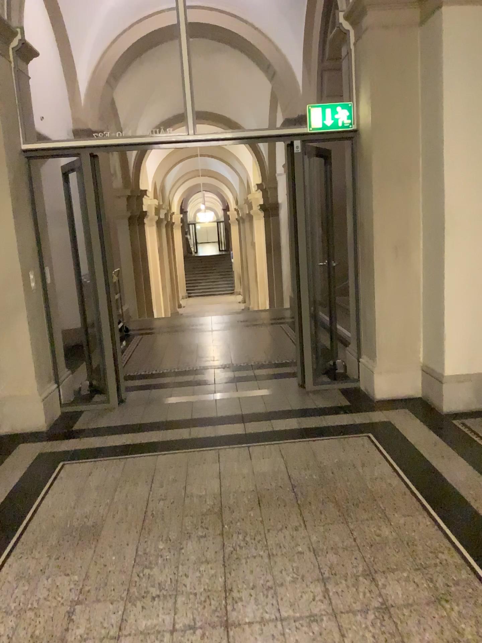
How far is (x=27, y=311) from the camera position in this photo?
4082mm

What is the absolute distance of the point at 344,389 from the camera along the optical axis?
183 inches

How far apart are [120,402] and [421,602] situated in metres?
3.20

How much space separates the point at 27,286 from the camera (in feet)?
13.3

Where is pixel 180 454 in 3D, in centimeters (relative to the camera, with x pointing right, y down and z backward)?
(-40, 89, -353)

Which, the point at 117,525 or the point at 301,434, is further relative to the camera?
the point at 301,434

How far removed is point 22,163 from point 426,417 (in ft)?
11.8

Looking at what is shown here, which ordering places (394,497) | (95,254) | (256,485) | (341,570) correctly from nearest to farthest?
(341,570) → (394,497) → (256,485) → (95,254)

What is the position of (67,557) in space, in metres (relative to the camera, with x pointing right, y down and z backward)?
(-0.80, 1.10, -2.46)

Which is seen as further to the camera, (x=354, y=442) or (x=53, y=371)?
(x=53, y=371)

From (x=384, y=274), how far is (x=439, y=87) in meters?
1.38

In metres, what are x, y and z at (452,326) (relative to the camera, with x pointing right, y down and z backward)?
(1.49, 0.05, -3.80)

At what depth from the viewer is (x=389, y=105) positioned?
13.1 ft

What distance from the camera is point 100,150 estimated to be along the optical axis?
4297 millimetres

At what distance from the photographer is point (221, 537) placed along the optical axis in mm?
2531

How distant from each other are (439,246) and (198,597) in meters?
2.81

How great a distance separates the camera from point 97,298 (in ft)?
14.7

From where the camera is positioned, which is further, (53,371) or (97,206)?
(53,371)

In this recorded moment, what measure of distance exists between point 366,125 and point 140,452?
289 cm

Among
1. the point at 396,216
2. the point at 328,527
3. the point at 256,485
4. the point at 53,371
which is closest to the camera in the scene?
the point at 328,527

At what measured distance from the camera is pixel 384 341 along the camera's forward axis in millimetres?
4348

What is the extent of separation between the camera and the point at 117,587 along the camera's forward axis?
2223 millimetres

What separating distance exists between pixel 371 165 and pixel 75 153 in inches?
92.0
